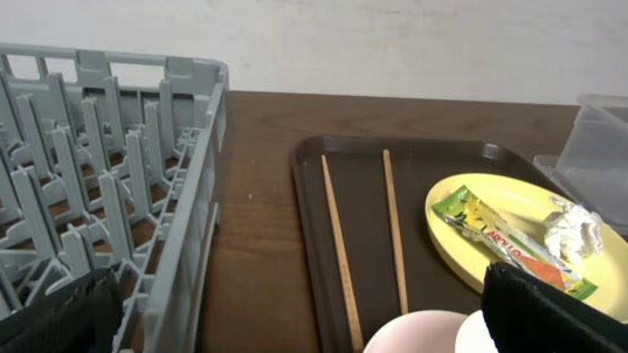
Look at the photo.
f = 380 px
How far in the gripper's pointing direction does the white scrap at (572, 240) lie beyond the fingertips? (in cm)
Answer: 19.3 cm.
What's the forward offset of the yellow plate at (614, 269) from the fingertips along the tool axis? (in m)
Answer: 0.182 m.
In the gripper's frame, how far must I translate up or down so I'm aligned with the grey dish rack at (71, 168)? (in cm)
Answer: 6.9 cm down.
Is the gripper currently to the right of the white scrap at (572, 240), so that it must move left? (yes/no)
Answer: No.
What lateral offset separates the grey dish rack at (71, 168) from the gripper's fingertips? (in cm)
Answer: 17.5 cm to the left.
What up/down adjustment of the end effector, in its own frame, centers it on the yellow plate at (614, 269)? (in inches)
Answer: 6.5 in down.
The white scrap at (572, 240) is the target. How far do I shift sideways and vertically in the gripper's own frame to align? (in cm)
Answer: 24.3 cm to the right / 14.2 cm down.
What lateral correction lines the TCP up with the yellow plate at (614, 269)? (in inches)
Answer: 11.0 in to the right.
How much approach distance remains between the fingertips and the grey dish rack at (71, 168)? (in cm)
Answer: 18.8 cm.
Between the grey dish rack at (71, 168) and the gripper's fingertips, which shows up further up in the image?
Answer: The grey dish rack at (71, 168).
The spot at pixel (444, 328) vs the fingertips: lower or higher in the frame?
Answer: Lower.
